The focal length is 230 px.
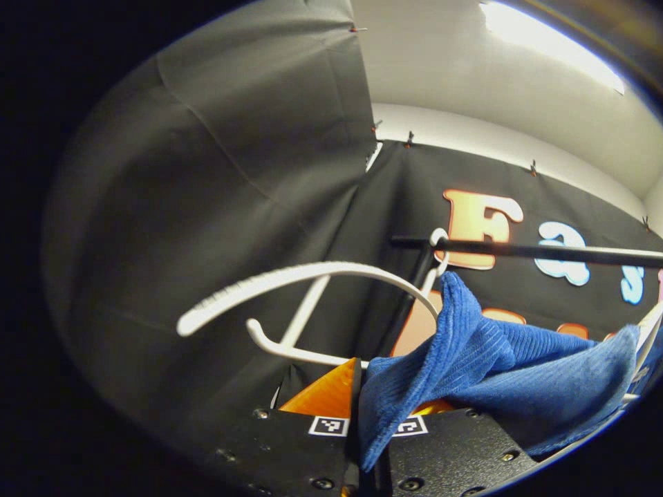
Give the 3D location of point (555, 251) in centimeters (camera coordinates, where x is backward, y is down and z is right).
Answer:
(-12.7, 0.1, 20.8)

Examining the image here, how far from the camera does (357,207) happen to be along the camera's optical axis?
2.524 ft

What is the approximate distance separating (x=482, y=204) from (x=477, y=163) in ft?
0.904

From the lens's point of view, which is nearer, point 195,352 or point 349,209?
point 195,352

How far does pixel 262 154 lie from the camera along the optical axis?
415 millimetres

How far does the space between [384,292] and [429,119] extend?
6.213ft

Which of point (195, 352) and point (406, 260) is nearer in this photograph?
point (195, 352)

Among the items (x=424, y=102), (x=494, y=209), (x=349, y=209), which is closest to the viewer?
(x=494, y=209)

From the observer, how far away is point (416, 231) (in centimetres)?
62.3

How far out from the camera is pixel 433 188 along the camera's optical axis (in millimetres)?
682

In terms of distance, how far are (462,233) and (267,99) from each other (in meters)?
0.630

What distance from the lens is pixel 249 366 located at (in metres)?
0.487

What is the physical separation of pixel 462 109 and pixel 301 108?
72.89 inches

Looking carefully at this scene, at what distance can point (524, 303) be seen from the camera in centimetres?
37.7

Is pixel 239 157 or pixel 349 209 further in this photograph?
pixel 349 209

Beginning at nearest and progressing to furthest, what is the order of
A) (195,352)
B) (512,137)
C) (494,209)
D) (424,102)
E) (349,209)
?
1. (195,352)
2. (494,209)
3. (349,209)
4. (512,137)
5. (424,102)

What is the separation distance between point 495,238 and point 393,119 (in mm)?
1790

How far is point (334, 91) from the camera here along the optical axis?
0.503 meters

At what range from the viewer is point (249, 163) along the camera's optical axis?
396 millimetres

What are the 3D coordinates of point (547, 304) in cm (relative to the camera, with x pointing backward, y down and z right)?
(-33.9, 16.4, 54.0)

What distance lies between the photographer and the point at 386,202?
0.734m

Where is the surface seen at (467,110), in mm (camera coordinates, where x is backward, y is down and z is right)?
(-1343, -1453, 1142)

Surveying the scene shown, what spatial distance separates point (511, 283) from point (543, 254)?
15.46 inches
